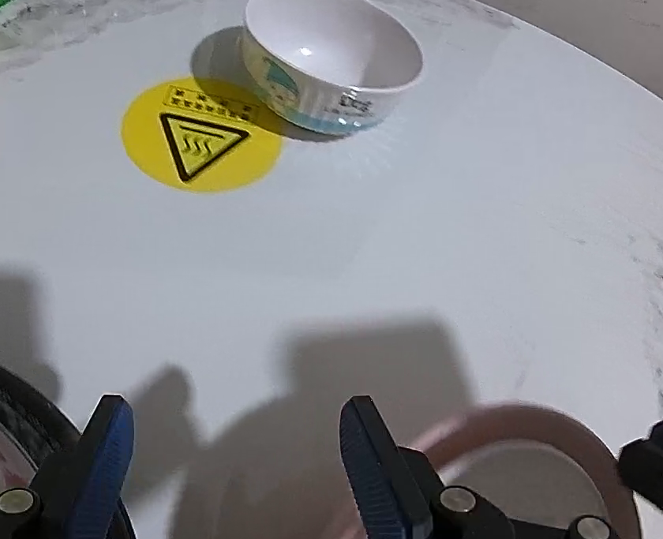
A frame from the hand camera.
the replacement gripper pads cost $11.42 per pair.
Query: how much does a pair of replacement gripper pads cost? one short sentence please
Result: a pair costs $11.42.
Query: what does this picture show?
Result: a robot gripper is over a white table with a bowl, a round sticker and a pinkish round item partly hidden by the gripper.
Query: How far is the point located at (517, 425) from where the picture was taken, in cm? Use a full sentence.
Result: The distance between the lens and the point located at (517, 425) is 15.8cm.
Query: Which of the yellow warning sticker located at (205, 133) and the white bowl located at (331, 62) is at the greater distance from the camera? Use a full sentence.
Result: When the yellow warning sticker located at (205, 133) and the white bowl located at (331, 62) are compared by camera distance, the farther is the white bowl.
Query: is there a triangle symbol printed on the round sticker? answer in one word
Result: yes
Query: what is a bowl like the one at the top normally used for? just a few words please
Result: holding food or soup
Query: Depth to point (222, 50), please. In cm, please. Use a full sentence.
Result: By my estimate, point (222, 50) is 32.5cm from the camera.
